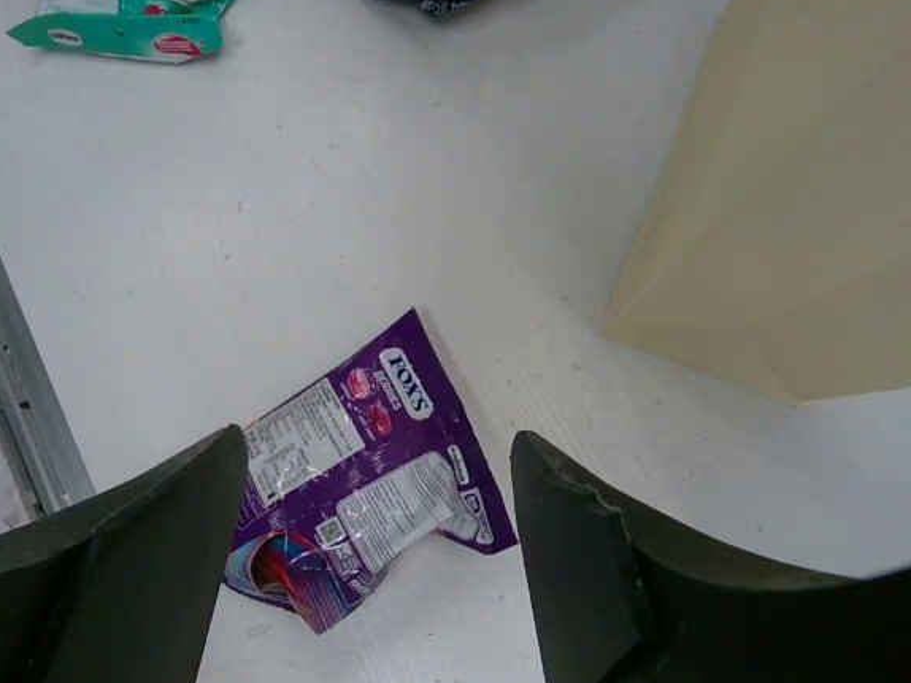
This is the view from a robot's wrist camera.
**Question:** Please say distance from gripper finger tip until the small purple packet at (369, 463). Answer in mm.
**Answer:** 173mm

**Question:** For alignment with the teal packet at (157, 24), is a left correction of the hand required? Return a boolean.
**Answer:** True

**Question:** What's the depth of the teal packet at (157, 24) in this frame in mm?
**Answer:** 382mm

